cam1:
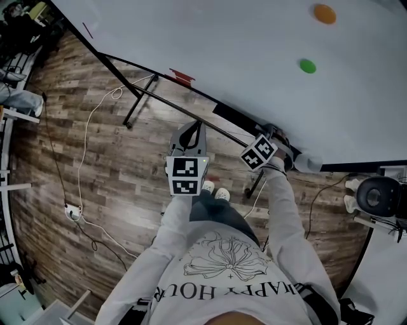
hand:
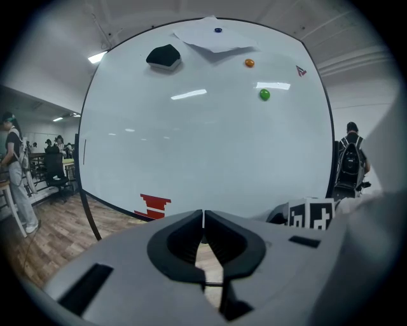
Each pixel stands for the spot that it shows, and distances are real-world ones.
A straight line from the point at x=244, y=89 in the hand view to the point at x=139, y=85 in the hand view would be 329 mm long.
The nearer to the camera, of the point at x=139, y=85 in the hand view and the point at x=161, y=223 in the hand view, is the point at x=161, y=223 in the hand view.
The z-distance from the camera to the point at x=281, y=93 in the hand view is 199 mm.
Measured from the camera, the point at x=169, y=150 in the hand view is 243 mm away.
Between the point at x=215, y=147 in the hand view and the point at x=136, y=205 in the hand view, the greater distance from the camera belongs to the point at x=136, y=205 in the hand view.
